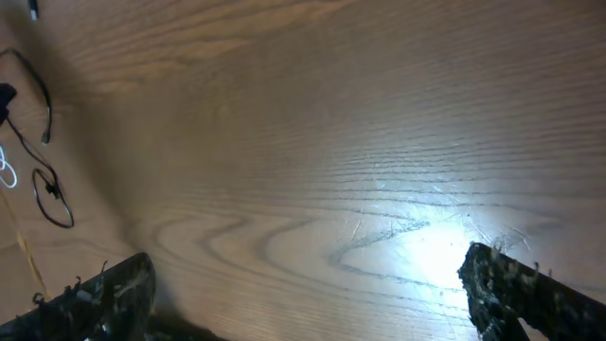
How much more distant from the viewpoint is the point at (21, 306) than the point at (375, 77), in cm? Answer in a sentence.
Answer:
Subtracting the depth of the point at (375, 77) from that of the point at (21, 306) gives 55.0 cm.
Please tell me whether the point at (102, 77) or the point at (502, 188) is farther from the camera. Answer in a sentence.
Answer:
Of the two, the point at (102, 77) and the point at (502, 188), the farther is the point at (102, 77).
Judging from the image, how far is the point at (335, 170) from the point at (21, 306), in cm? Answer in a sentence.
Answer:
distance from the point at (335, 170) to the point at (21, 306) is roughly 97.6 cm
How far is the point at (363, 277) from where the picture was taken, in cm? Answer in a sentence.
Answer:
Measured from the camera, the point at (363, 277) is 30.1 cm away.
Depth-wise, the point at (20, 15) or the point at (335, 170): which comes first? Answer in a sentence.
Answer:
Checking the point at (20, 15) against the point at (335, 170), the one with less depth is the point at (335, 170).
